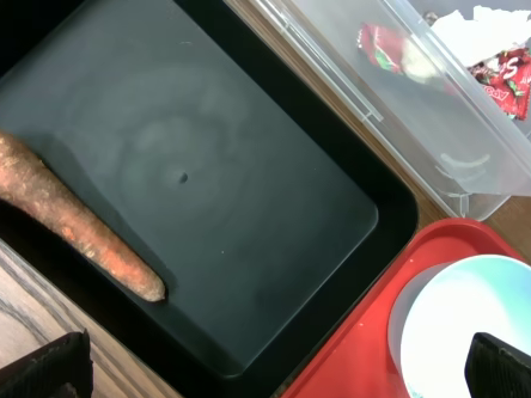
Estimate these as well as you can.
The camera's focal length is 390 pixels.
Q: Which of these two is farther away from the gripper's fingertips: the black tray at (x=205, y=153) or the light blue bowl at (x=484, y=293)?
A: the light blue bowl
Q: Should the red tray at (x=346, y=395) be moved right or left so that it lands in the horizontal middle of the photo?
A: left
Q: Does the light blue bowl at (x=484, y=293) need to move down or up in the image so that it reaches the red tray at (x=346, y=395)?
A: down
